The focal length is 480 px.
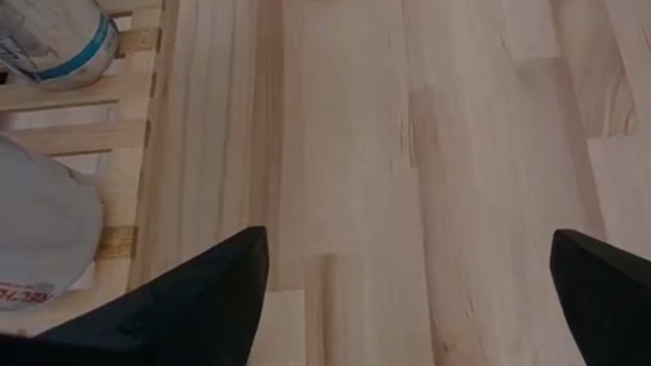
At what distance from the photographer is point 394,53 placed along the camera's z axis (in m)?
0.420

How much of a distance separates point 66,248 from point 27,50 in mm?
94

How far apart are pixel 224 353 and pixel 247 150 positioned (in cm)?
33.9

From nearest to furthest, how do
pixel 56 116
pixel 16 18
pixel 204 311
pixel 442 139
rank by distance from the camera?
pixel 204 311, pixel 16 18, pixel 56 116, pixel 442 139

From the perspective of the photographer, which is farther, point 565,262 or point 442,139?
point 442,139

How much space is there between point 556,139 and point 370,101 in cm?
15.8

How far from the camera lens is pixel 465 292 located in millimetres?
345

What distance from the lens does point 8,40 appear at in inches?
8.52

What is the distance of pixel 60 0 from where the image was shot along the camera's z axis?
21.8cm

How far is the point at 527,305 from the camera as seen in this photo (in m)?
0.334

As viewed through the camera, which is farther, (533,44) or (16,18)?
(533,44)

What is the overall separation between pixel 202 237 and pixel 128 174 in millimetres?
171

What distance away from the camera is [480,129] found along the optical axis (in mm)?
382

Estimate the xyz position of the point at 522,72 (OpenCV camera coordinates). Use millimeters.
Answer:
(171, -96, 392)

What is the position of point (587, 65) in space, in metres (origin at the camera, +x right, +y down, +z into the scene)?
(0.226, -0.102, 0.383)

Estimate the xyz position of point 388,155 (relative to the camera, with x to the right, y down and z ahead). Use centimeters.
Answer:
(5.3, -2.3, 39.0)

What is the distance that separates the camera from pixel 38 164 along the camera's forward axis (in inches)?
7.43

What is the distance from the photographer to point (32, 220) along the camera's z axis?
179mm

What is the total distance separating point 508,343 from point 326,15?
0.324 metres

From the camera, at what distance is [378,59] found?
1.379 feet

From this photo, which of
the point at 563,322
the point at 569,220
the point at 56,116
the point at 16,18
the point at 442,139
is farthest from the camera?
the point at 442,139

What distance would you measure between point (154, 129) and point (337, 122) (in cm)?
19.1
